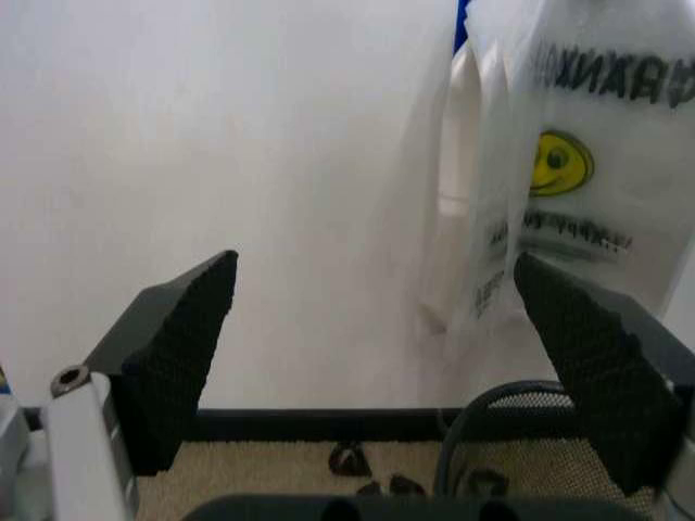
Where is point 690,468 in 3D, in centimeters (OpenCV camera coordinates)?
(6.9, 3.0, 6.9)

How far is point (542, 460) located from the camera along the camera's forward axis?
569 millimetres

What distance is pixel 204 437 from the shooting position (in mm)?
568

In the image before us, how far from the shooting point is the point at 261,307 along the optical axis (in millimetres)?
499

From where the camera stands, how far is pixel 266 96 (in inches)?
16.09

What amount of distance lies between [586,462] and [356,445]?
376 mm

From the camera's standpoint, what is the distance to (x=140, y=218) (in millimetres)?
453

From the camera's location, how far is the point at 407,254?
47.9cm

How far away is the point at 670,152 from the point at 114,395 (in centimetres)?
49.0

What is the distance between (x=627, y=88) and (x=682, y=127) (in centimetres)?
5.7

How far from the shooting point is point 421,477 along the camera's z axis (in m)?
0.545

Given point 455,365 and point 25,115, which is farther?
point 455,365

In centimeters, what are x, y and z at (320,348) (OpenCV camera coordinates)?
(-3.5, 9.5, 52.5)

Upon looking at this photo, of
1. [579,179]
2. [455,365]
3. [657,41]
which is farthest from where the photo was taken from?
[455,365]

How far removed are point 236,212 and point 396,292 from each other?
0.233m

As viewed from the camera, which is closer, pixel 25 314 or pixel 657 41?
pixel 657 41

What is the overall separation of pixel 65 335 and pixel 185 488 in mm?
244

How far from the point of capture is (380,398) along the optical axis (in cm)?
55.9

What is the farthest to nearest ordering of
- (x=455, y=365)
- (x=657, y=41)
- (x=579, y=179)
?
(x=455, y=365)
(x=579, y=179)
(x=657, y=41)

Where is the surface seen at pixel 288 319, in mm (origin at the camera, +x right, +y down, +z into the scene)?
(-81, 60, 506)

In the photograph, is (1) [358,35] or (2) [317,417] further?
(2) [317,417]

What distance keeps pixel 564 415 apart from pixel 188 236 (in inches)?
24.67

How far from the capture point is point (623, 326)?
81mm
